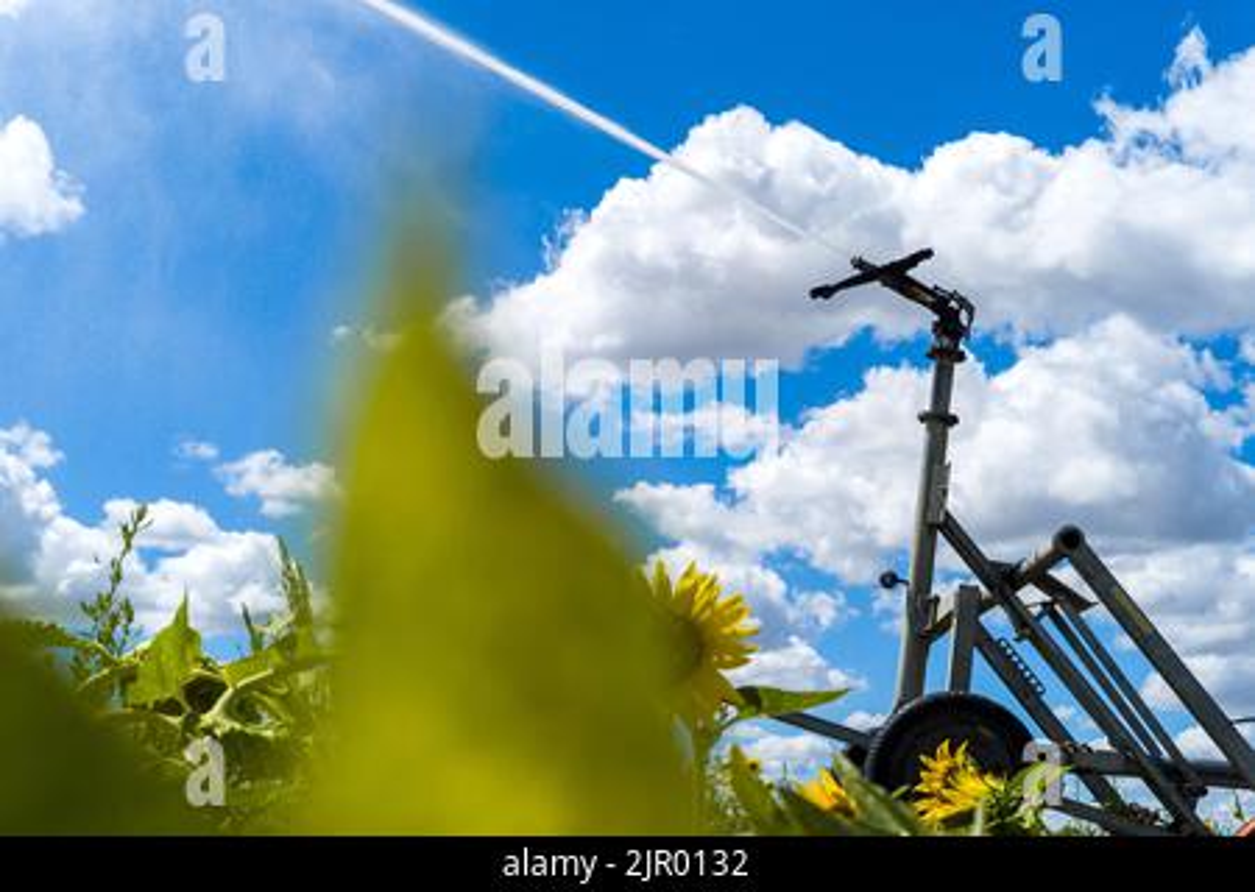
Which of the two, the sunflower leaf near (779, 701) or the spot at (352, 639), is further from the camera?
sunflower leaf near (779, 701)
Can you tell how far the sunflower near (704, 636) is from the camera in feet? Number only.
8.0
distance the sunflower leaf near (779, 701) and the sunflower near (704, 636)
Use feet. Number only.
0.4
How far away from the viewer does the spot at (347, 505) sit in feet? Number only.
6.7
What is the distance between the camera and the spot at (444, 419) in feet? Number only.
6.7
